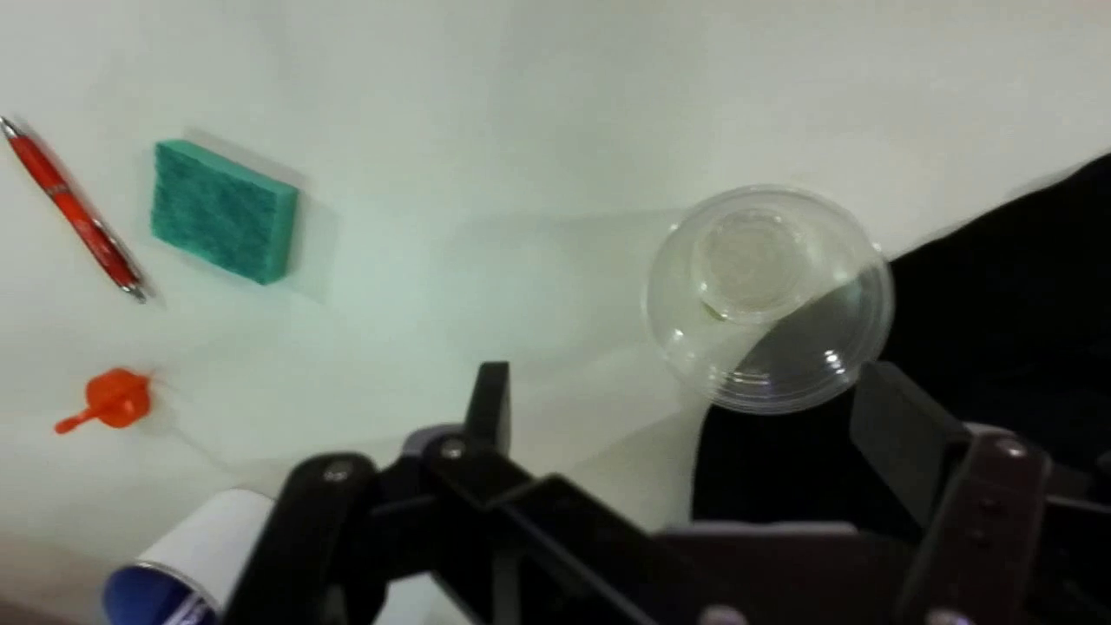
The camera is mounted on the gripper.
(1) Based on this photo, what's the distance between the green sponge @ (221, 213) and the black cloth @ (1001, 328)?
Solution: around 42.4 cm
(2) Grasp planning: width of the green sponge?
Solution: around 8.4 cm
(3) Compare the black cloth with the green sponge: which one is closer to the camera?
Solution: the black cloth
